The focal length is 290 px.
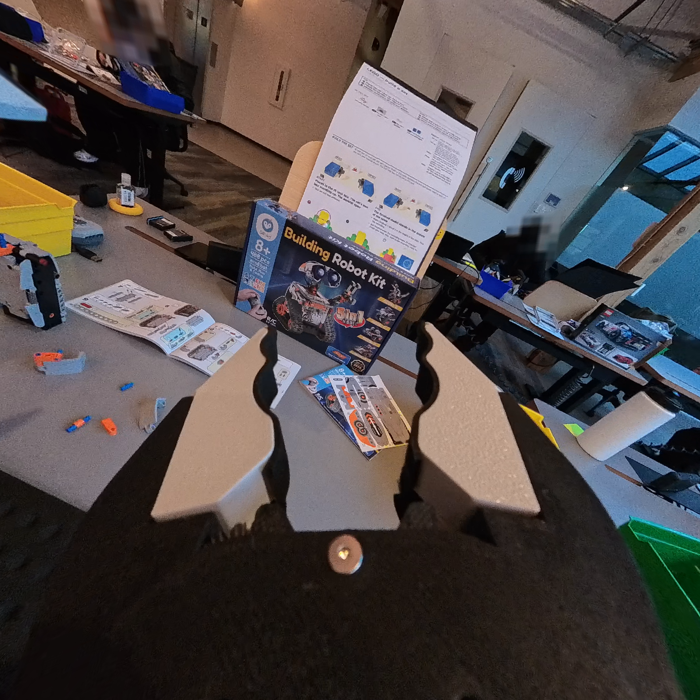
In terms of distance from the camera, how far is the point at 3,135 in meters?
2.242

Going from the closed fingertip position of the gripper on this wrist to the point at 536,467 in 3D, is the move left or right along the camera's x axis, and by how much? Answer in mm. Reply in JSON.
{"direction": "right", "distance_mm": 45}

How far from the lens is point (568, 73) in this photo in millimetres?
3292

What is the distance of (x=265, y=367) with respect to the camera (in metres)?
0.102

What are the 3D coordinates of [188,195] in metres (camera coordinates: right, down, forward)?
(-1.570, -1.495, 2.851)

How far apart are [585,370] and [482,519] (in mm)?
2361

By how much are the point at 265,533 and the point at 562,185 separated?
5.164 meters

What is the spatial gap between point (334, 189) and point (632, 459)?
3.466 ft

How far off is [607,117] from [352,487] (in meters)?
5.136

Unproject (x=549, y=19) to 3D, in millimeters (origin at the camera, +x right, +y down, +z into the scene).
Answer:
(2117, -3511, 3120)

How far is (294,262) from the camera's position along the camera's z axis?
21.24 inches

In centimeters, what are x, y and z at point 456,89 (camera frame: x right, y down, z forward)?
(129.7, -316.9, 357.3)

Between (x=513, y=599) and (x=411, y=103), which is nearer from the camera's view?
(x=513, y=599)

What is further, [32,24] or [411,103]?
[32,24]

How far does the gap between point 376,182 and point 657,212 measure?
14.839 feet

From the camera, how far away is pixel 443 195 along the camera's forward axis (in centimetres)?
60.5

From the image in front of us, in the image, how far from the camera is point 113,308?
1.606ft

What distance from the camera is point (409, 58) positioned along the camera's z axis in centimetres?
356.6

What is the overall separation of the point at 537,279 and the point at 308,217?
2.514m

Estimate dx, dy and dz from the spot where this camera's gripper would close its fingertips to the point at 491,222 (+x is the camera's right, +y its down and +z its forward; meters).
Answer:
(2.001, -1.790, 4.003)

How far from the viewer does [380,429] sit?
52.9 centimetres

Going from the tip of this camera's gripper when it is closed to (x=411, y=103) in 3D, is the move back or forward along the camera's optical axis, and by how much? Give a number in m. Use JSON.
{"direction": "forward", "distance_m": 0.466}

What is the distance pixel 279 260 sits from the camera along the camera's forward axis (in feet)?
1.793

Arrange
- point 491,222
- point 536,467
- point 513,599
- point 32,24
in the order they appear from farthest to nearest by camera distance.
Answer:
point 491,222, point 32,24, point 536,467, point 513,599

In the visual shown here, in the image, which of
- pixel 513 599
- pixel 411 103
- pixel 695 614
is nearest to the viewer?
pixel 513 599

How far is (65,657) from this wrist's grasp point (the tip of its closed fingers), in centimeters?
13.1

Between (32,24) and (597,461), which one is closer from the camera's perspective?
(597,461)
